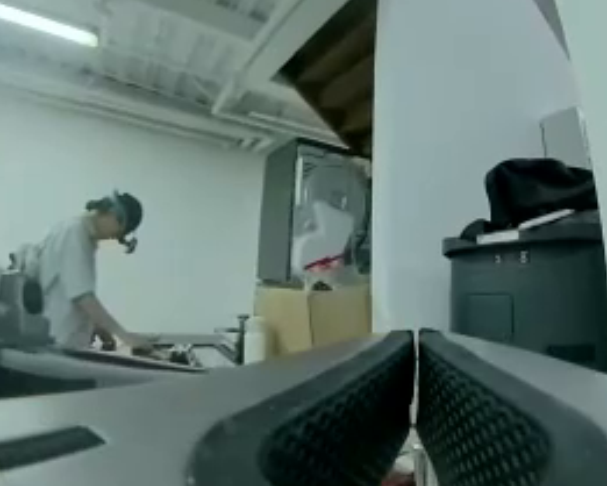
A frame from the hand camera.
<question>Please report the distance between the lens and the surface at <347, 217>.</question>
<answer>About 208.3 centimetres from the camera.</answer>
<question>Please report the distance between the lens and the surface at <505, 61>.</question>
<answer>About 165.2 centimetres from the camera.</answer>
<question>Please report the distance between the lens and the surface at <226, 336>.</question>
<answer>About 164.2 centimetres from the camera.</answer>
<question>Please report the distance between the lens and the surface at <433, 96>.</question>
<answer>About 130.3 centimetres from the camera.</answer>
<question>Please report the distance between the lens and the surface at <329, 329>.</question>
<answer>About 116.5 centimetres from the camera.</answer>
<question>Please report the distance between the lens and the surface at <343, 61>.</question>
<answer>About 220.0 centimetres from the camera.</answer>
